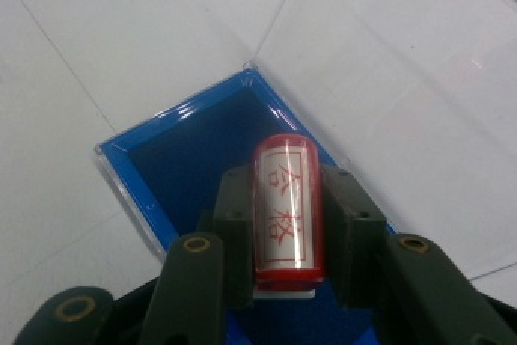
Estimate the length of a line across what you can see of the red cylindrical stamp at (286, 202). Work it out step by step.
Actual size ≈ 4.5 cm
Edges: (285, 134), (289, 289)
Apparent size = sqrt((289 - 285)^2 + (289 - 134)^2) = 155 px
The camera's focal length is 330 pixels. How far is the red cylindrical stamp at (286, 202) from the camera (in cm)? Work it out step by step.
Depth = focal length * actual size / apparent size = 330 * 4.5 / 155 = 9.6 cm
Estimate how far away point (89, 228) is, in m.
0.142
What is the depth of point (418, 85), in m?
0.195
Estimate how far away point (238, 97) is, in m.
0.159
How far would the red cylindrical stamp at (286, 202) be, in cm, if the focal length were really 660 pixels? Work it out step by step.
Depth = focal length * actual size / apparent size = 660 * 4.5 / 155 = 19.2 cm
